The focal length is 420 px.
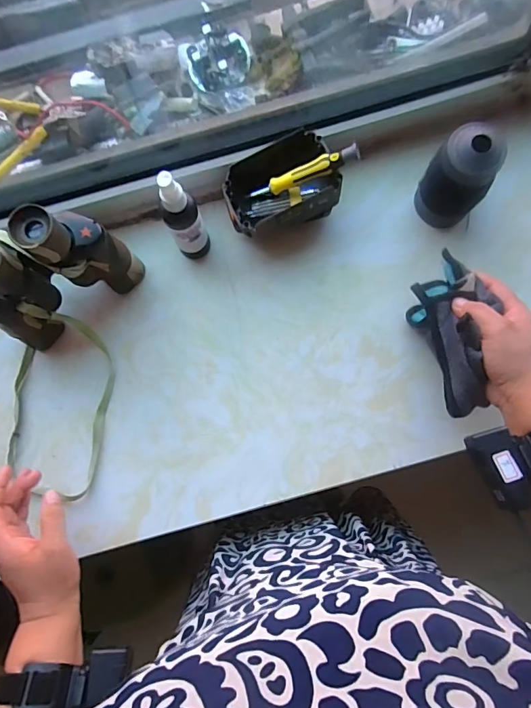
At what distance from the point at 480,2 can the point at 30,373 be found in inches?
25.64

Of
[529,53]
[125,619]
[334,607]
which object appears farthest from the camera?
[125,619]

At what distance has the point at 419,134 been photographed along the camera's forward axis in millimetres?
545

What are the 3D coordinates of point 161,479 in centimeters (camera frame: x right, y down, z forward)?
(-11.9, 14.5, 47.2)

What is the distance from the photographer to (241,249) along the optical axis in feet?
1.70

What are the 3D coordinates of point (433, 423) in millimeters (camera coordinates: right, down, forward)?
(187, 78, 464)

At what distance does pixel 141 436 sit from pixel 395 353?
1.015ft

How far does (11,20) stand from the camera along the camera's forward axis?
3.772ft

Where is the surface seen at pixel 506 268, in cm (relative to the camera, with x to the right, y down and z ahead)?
(28.1, -9.7, 50.3)

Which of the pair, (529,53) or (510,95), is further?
(510,95)

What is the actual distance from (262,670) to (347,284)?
39.9 centimetres

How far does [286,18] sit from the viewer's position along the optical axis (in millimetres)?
505

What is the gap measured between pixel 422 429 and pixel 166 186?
36.0cm

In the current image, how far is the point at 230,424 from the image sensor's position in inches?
18.91

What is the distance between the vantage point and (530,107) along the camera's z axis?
543 millimetres

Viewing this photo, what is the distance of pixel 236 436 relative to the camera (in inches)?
18.81

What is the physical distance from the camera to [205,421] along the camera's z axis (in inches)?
18.98

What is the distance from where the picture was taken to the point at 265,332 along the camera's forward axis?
19.51 inches

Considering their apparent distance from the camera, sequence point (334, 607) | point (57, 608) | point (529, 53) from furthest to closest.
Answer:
point (529, 53)
point (57, 608)
point (334, 607)

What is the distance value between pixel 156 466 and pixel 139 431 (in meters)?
0.04

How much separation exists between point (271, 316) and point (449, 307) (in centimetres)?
19.1

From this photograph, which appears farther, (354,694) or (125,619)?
(125,619)
